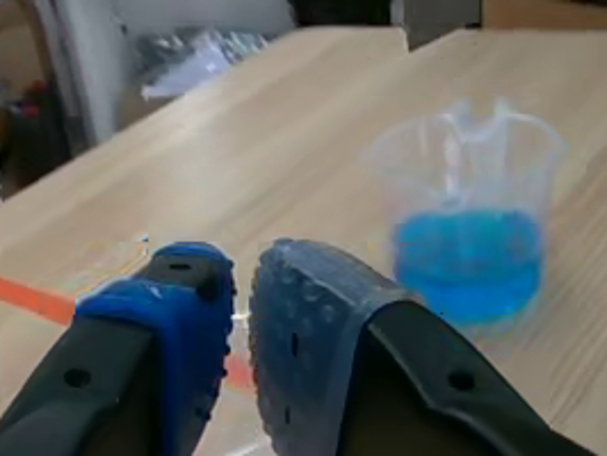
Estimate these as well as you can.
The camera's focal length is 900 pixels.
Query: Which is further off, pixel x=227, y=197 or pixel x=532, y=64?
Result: pixel x=532, y=64
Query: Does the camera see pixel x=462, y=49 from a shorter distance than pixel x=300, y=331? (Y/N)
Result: N
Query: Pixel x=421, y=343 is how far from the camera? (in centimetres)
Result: ~12.3 cm
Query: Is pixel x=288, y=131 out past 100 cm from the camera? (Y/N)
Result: N
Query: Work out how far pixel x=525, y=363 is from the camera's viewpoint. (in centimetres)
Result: ~45.0 cm
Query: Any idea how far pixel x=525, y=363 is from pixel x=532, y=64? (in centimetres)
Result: ~42.6 cm
